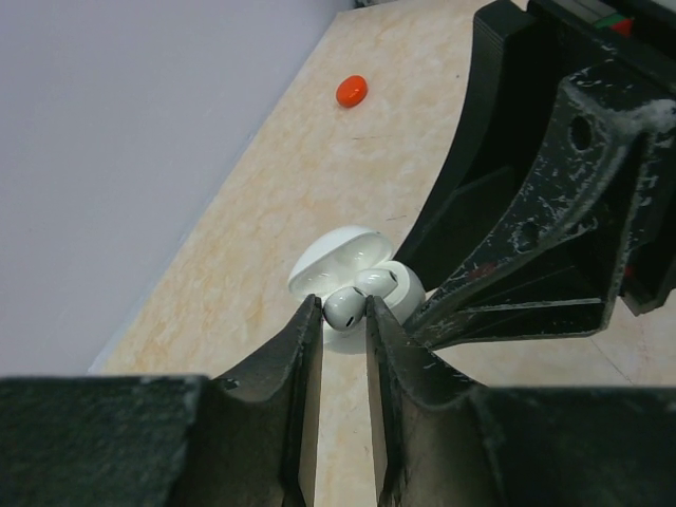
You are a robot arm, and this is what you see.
| gripper tip distance to the white charging case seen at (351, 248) | 0.9 inches |
| depth at the white earbud seen at (345, 305) | 5.8 inches |
